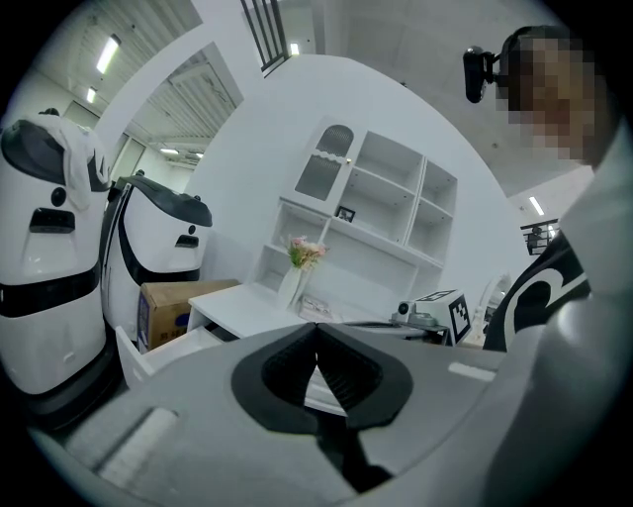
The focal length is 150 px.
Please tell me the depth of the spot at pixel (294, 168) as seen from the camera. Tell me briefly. The spot at pixel (294, 168) appears at a camera distance of 788mm.
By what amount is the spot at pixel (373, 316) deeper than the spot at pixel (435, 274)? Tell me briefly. The extra depth of the spot at pixel (373, 316) over the spot at pixel (435, 274) is 203mm.
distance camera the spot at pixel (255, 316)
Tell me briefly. Measured from the camera, the spot at pixel (255, 316) is 520mm away.
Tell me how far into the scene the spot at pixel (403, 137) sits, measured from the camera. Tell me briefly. The camera is separated from the spot at pixel (403, 137) by 1012mm.
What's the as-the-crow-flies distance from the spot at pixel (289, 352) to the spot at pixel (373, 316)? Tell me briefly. Straight-line distance, the spot at pixel (289, 352) to the spot at pixel (373, 316): 1055mm.
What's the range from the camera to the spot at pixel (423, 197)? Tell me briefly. The spot at pixel (423, 197) lies at roughly 974mm from the camera.
